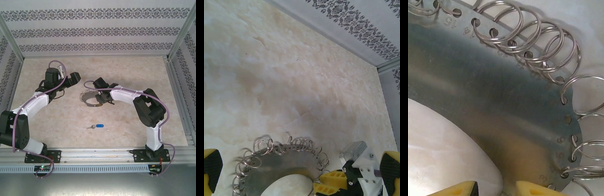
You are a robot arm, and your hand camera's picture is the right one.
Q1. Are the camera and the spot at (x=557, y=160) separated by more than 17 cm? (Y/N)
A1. N

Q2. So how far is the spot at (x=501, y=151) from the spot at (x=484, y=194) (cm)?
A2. roughly 2.3 cm

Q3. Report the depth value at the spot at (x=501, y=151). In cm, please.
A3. roughly 10.5 cm

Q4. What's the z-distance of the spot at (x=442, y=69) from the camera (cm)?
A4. roughly 10.2 cm

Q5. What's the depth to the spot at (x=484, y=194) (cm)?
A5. roughly 10.4 cm

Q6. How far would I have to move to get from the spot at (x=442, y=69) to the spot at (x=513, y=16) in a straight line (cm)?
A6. roughly 4.2 cm

